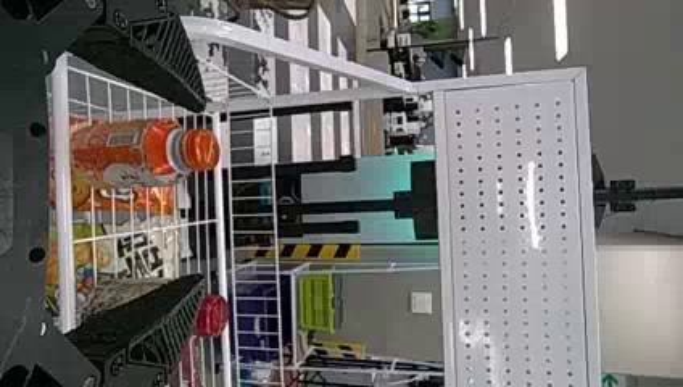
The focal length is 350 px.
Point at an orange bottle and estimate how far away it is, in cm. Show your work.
Position in the image: (140, 152)
Edges: (144, 119), (147, 185)
Size in pixels = √((147 - 144)² + (185 - 119)²) = 66 px
Real size ≈ 6.2 cm
Depth = focal length · real size / size in pixels = 350 · 6.2 / 66 = 32.9 cm
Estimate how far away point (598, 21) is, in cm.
298.1
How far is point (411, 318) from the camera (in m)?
2.09
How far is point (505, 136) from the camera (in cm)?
47.5
